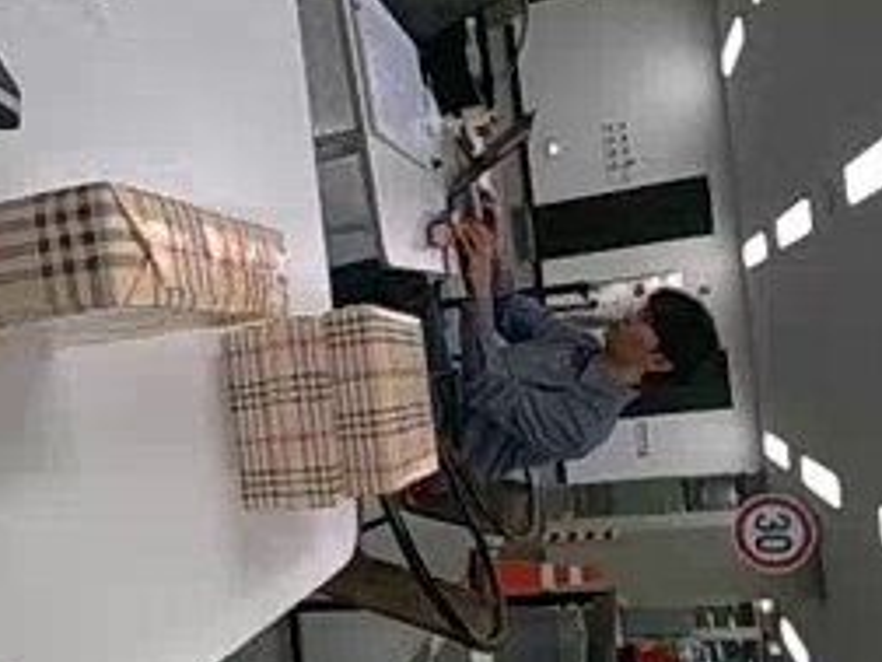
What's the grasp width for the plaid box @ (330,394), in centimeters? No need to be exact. 12 centimeters
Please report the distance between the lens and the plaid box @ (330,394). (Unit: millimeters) 416 millimeters
